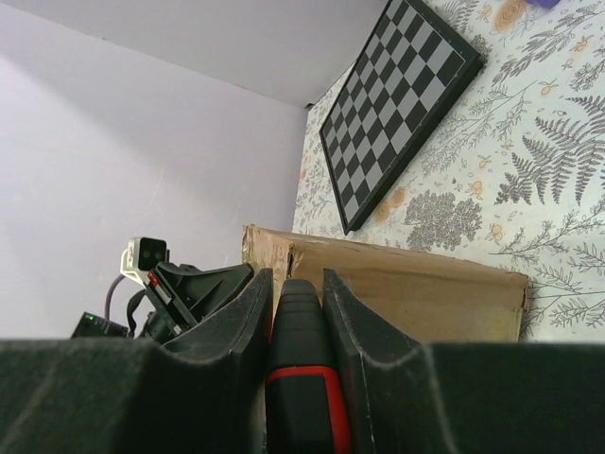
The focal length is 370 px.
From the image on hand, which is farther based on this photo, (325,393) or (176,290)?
(176,290)

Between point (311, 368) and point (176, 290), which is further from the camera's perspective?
point (176, 290)

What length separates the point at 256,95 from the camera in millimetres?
992

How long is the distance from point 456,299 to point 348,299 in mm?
197

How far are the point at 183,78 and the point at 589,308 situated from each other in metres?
0.931

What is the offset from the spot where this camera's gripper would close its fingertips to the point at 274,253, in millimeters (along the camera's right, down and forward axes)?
(-20, -2, 135)

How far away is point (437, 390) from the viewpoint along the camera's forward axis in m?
0.035

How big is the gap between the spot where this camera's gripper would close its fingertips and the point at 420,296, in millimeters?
146

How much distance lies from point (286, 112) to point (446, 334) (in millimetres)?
861

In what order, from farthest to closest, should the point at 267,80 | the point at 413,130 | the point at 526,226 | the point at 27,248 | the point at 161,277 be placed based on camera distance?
the point at 267,80, the point at 27,248, the point at 413,130, the point at 161,277, the point at 526,226

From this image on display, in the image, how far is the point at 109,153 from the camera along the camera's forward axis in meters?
0.817

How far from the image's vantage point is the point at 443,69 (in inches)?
18.28

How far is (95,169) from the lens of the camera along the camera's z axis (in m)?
0.800

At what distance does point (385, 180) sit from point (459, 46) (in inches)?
7.45

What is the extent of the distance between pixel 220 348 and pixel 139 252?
403mm

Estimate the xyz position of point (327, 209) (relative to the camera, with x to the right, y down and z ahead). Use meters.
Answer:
(0.050, -0.044, 0.750)

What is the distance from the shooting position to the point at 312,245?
248mm

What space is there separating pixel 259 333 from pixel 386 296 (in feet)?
0.572

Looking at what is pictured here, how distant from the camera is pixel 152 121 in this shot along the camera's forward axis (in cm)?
86.7

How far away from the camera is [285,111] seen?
1018mm

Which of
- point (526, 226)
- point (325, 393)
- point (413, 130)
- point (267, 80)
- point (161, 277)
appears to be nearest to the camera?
point (325, 393)

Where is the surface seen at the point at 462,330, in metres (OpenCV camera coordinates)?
(0.122, 0.076, 0.281)

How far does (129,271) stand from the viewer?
0.435 meters

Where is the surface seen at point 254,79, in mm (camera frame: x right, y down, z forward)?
(-123, -386, 946)

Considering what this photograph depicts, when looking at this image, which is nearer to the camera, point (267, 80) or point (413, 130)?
point (413, 130)

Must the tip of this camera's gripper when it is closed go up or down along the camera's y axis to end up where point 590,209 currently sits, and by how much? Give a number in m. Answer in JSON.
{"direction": "up", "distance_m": 0.036}

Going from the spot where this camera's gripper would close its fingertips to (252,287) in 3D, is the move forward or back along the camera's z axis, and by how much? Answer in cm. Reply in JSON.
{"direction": "back", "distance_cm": 2.7}
